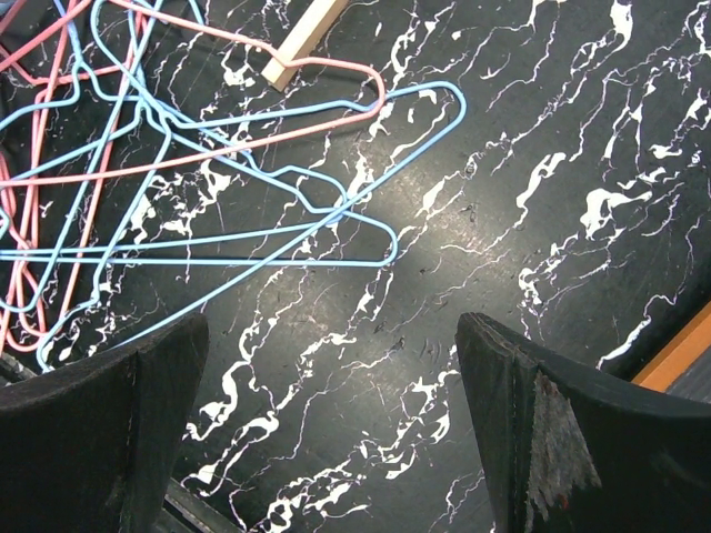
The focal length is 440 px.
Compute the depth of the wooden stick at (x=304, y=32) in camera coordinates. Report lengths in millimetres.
Approximately 314 mm

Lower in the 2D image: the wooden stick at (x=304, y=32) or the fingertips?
The fingertips

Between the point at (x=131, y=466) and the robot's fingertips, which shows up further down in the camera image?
The point at (x=131, y=466)

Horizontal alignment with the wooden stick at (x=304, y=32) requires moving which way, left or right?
Left

